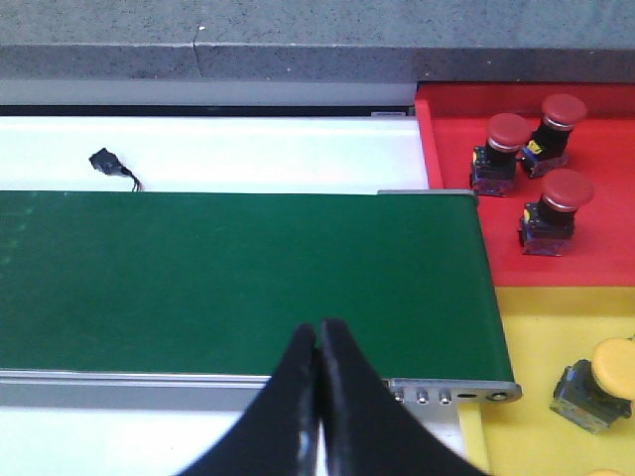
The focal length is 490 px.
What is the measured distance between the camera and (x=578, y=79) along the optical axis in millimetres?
489

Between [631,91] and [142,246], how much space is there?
497mm

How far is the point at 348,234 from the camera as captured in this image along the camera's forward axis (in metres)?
0.366

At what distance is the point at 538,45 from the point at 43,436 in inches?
20.74

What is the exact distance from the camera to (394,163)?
1.663ft

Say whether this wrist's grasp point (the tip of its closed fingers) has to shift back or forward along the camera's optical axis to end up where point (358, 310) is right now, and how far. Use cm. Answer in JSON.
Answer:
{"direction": "forward", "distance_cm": 21.2}

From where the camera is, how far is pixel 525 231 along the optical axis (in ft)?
1.377

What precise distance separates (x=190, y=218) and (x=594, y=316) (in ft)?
1.082

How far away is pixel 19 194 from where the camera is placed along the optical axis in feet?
1.285

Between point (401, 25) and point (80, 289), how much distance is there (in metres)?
0.378

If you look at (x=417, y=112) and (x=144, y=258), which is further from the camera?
(x=417, y=112)

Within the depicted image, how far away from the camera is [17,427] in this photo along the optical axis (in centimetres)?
35.1

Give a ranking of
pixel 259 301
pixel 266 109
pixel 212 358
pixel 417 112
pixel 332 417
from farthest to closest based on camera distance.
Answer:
pixel 266 109, pixel 417 112, pixel 259 301, pixel 212 358, pixel 332 417

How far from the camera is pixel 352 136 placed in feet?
1.745

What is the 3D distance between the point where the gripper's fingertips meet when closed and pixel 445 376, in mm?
208

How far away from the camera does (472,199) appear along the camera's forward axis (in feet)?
1.264

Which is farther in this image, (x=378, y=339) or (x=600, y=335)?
(x=600, y=335)

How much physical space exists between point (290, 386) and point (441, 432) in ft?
0.986

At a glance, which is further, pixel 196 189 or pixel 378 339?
pixel 196 189

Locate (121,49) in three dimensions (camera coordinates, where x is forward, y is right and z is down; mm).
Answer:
(475, -186, -171)

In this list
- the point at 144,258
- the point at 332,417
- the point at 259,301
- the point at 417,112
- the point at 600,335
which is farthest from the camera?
the point at 417,112

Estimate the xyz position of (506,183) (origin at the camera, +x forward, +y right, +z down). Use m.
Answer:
(0.459, 0.180, -0.040)

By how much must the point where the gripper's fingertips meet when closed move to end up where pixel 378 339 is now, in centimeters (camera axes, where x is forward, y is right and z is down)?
(19.9, 3.8, 4.1)

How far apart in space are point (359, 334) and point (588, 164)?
334 millimetres

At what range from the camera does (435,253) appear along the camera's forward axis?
355 mm

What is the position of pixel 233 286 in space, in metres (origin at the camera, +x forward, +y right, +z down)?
(0.341, -0.056, 0.041)

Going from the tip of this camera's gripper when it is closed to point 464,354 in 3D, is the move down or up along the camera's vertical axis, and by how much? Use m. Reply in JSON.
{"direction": "down", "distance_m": 0.048}
